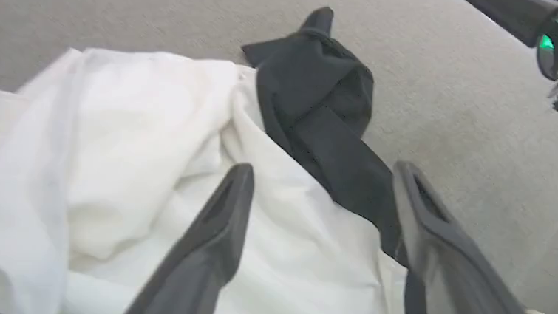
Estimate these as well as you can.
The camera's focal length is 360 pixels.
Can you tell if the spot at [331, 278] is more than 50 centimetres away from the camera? no
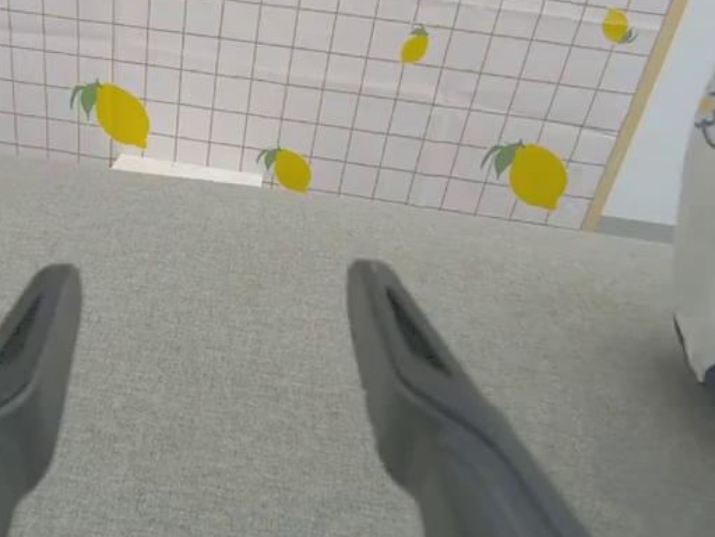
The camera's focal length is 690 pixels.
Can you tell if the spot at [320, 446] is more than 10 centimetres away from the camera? yes
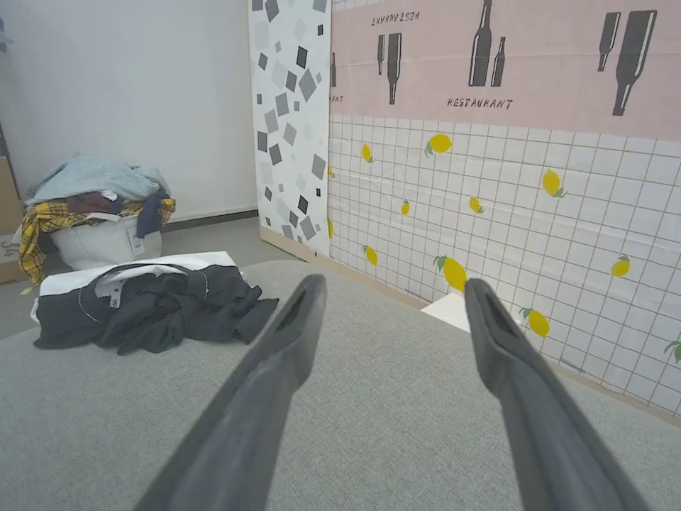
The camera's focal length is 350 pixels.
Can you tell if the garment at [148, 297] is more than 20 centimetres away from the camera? yes
